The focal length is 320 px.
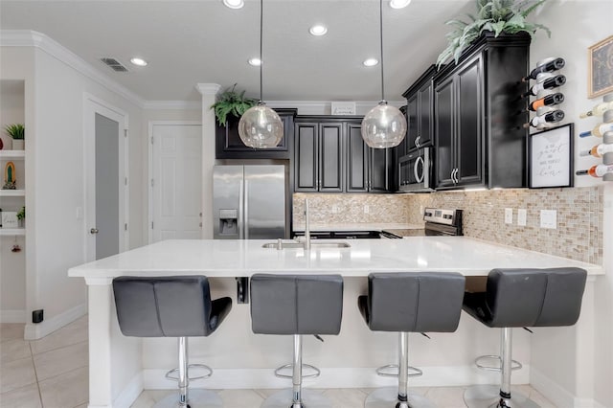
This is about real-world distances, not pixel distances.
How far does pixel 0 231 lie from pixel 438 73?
4190 mm

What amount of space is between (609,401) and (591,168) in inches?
48.2

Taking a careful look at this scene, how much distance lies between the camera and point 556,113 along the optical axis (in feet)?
6.02

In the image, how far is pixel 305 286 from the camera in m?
1.48

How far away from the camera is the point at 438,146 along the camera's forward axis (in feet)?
9.43

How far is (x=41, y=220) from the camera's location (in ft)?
9.43

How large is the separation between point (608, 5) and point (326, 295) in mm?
2060

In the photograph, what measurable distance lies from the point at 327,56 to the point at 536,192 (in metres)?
2.14

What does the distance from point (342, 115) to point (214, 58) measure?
1.80 m

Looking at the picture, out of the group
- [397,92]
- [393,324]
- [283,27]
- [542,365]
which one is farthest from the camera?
[397,92]

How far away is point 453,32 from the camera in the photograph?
2357 millimetres

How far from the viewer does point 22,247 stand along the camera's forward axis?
313 centimetres

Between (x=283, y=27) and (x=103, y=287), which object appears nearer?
(x=103, y=287)

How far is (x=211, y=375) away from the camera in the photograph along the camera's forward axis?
2.05 meters

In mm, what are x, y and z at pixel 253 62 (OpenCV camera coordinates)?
(-542, -1439, 3225)

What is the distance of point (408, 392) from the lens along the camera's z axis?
79.7 inches

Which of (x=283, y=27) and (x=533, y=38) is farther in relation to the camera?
(x=283, y=27)

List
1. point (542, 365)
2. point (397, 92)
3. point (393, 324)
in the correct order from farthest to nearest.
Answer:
1. point (397, 92)
2. point (542, 365)
3. point (393, 324)

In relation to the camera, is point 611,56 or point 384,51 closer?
point 611,56

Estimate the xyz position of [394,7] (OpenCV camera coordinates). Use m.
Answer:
(0.64, -1.44, 2.31)

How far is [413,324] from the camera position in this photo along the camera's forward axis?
60.0 inches

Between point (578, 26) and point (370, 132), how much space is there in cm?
127

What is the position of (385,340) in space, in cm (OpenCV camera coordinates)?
(52, 90, 208)
